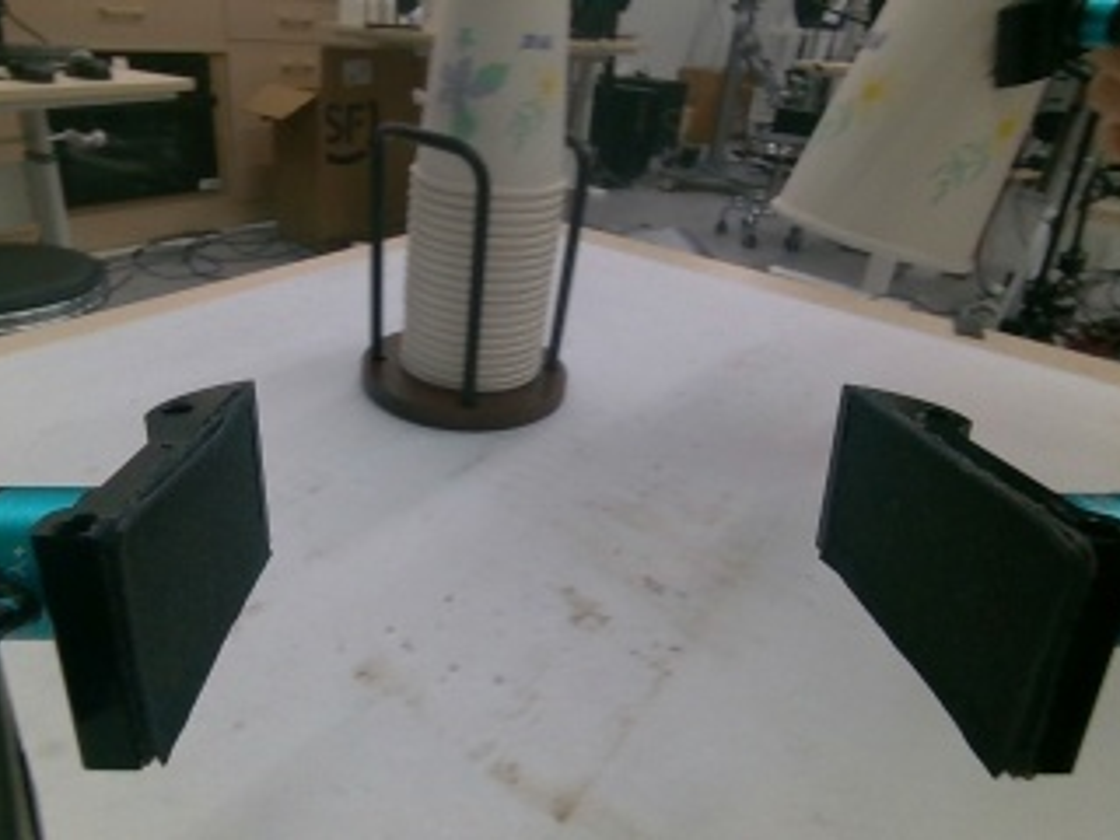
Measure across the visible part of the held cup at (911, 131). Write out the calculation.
Physical size ≈ 5.9 cm
Edge pixels: (839, 92), (1001, 181)
Apparent size = sqrt((1001 - 839)^2 + (181 - 92)^2) = 185 px
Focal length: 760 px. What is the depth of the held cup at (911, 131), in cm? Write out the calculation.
Distance from the camera = focal length * physical size / apparent size = 760 * 5.9 / 185 = 24.2 cm
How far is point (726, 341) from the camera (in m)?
0.491
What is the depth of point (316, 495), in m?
0.303
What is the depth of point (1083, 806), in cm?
20.0
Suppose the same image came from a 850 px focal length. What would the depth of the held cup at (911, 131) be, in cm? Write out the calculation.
Distance from the camera = focal length * physical size / apparent size = 850 * 5.9 / 185 = 27.1 cm
